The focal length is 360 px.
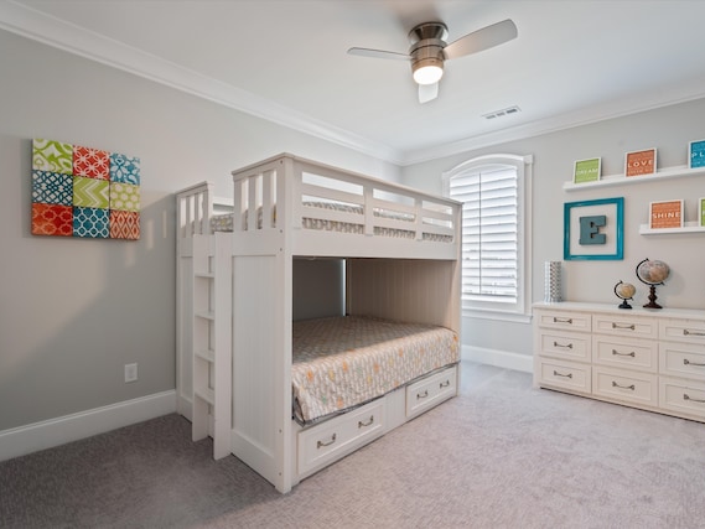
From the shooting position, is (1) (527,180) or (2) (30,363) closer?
(2) (30,363)

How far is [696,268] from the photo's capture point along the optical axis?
296 cm

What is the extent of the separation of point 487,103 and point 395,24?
1.46 meters

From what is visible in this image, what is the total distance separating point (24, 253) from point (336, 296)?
2.64 m

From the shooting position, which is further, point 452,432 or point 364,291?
point 364,291

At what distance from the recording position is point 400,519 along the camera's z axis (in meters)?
1.60

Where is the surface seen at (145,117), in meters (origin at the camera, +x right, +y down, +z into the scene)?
(-1.48, -1.05, 2.56)

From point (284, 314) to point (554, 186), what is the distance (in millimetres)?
3163

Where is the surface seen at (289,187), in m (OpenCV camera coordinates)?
(-0.31, -0.38, 1.78)

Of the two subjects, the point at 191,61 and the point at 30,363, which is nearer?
the point at 30,363

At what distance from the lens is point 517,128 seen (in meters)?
3.85

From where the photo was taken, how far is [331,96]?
3166mm

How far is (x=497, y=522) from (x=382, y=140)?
3795mm

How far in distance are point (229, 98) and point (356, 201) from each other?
1691 mm

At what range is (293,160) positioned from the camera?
1787 mm

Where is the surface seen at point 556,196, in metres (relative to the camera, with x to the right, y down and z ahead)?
(2.01, -0.67, 3.65)

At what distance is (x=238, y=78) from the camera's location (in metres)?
2.85

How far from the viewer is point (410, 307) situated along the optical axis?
3504mm

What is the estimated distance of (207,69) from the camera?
8.87 feet

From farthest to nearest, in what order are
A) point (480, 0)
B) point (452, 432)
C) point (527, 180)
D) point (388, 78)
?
point (527, 180), point (388, 78), point (452, 432), point (480, 0)

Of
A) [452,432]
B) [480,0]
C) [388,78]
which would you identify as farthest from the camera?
[388,78]

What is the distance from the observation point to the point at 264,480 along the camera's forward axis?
1864mm

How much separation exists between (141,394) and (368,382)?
164cm
